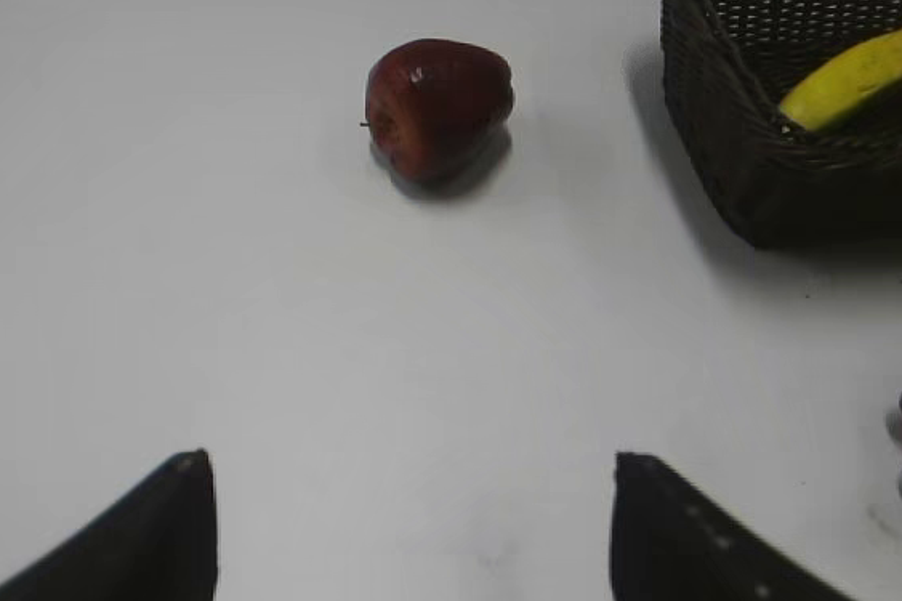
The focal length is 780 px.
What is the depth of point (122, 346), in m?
0.40
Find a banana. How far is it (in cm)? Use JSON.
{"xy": [848, 82], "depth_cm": 42.8}
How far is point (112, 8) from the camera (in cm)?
54.6
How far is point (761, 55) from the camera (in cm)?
48.4
